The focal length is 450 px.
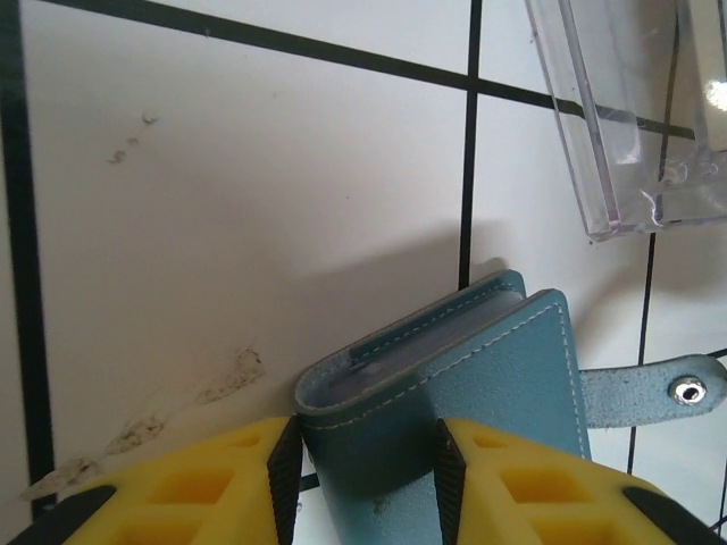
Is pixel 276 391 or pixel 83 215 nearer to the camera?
pixel 83 215

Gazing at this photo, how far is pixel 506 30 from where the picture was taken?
0.124m

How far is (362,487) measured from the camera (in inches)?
3.56

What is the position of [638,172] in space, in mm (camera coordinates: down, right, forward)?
(-38, 102, 164)

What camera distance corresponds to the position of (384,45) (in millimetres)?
105

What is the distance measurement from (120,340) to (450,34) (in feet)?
0.344

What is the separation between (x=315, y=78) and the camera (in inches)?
3.83

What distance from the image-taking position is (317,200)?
101 mm

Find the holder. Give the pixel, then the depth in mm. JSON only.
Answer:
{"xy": [489, 363], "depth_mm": 99}

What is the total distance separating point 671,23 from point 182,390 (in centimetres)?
19.9

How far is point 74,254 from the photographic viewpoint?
7.9 cm

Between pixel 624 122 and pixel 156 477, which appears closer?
pixel 156 477

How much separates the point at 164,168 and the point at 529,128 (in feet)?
0.337

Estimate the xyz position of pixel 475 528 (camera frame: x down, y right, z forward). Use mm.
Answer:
(37, 16, 64)

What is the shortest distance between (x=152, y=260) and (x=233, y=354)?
2.6cm

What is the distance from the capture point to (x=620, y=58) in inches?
5.84

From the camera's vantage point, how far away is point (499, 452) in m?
0.073

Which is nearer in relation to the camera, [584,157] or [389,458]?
[389,458]
